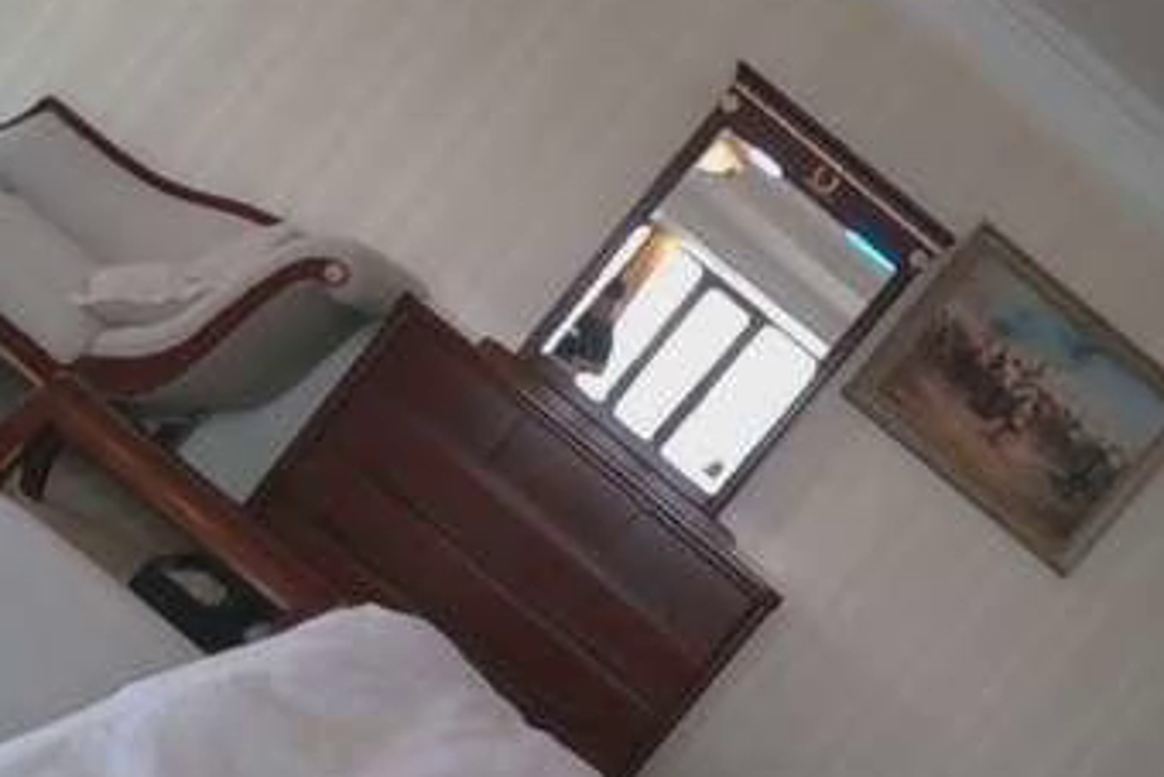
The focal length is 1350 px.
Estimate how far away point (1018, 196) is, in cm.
366.6
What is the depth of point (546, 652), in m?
3.314
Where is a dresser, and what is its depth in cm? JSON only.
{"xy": [450, 491], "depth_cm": 328.7}
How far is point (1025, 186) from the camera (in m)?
3.665
